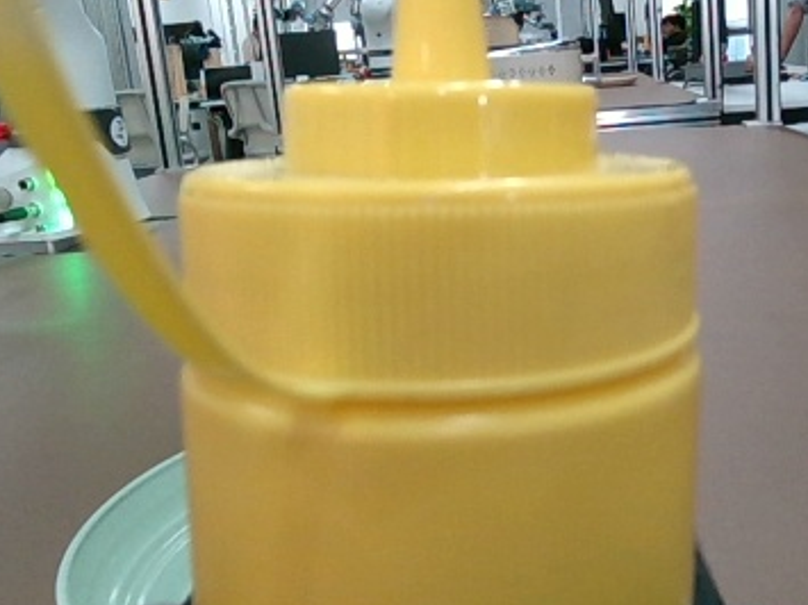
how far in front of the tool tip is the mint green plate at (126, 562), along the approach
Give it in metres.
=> ~0.137 metres
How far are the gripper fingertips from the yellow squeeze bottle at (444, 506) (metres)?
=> ~0.087 metres
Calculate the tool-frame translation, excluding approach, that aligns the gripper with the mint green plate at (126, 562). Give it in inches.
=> Left: 5.1 inches, down: 2.8 inches
